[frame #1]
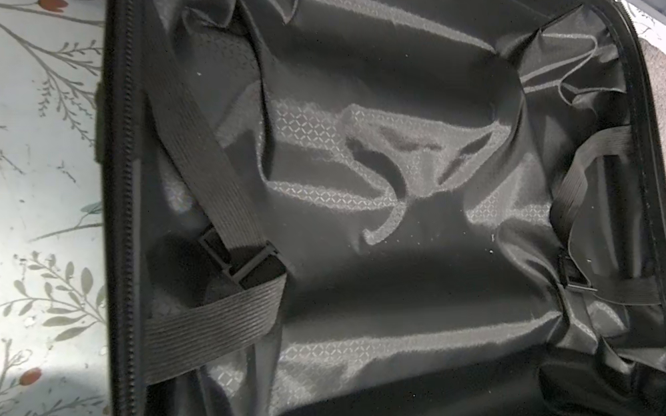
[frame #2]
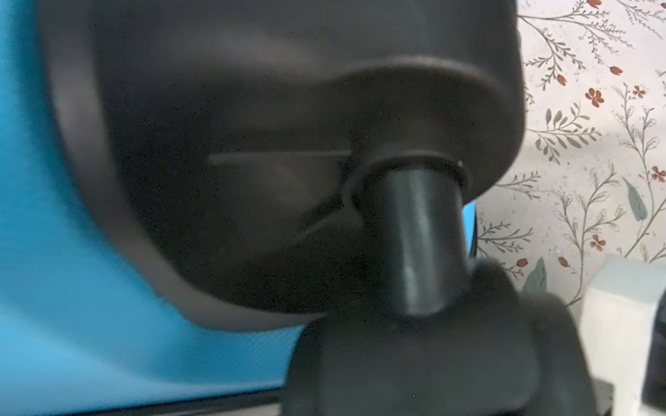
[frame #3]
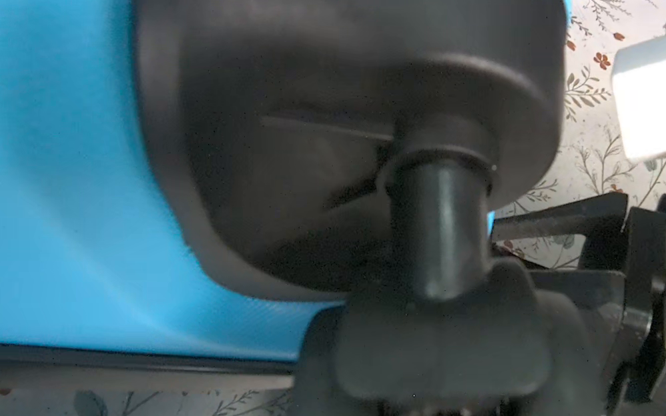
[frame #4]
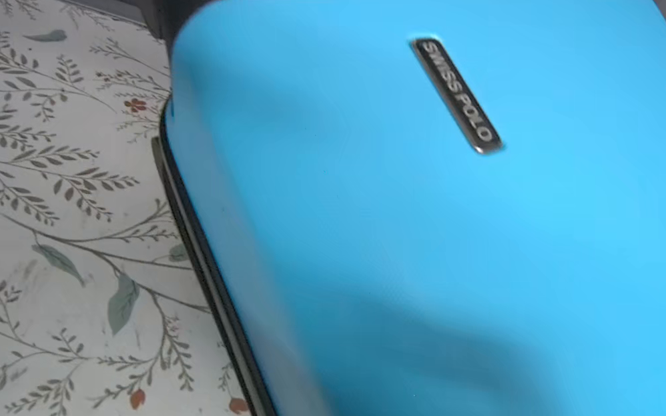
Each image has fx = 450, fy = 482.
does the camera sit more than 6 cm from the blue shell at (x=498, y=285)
yes
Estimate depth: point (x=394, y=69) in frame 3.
6.2 cm
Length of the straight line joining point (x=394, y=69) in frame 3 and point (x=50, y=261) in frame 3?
6.7 cm
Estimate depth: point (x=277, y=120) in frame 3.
6.8 cm
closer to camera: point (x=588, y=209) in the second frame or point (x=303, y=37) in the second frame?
point (x=303, y=37) in the second frame
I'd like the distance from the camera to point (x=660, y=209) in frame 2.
29.7 cm
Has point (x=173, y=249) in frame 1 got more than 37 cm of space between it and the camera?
no
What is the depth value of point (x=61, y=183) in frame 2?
8.0 cm
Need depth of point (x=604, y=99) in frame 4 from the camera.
19.6 cm
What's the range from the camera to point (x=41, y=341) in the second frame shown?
9.2 cm
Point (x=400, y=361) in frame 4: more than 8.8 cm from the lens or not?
yes
